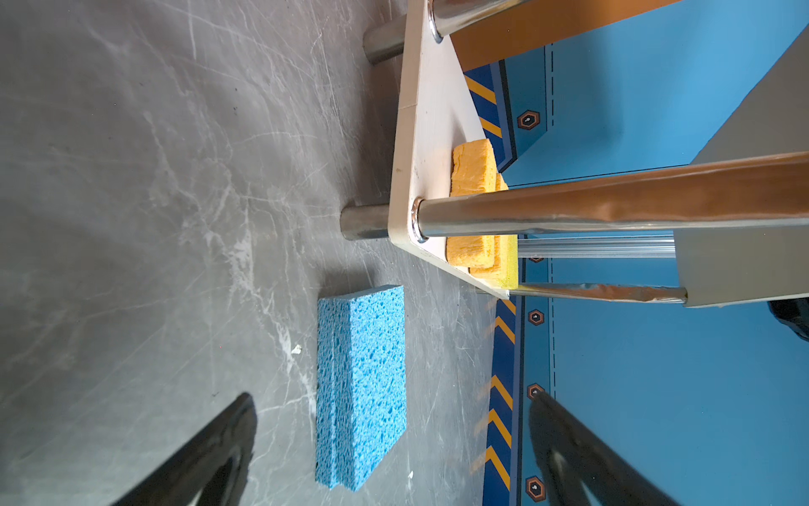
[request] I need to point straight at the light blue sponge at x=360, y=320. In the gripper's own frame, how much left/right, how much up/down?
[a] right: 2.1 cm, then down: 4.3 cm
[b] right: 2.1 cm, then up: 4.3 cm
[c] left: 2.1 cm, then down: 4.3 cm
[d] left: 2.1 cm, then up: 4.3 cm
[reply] [c] left: 2.1 cm, then down: 4.3 cm
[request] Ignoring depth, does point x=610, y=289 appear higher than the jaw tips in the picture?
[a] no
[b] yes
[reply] [b] yes
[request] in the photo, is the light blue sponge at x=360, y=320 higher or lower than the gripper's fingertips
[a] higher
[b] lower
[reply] [a] higher
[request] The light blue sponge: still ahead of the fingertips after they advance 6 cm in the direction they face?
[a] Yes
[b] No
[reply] [a] Yes
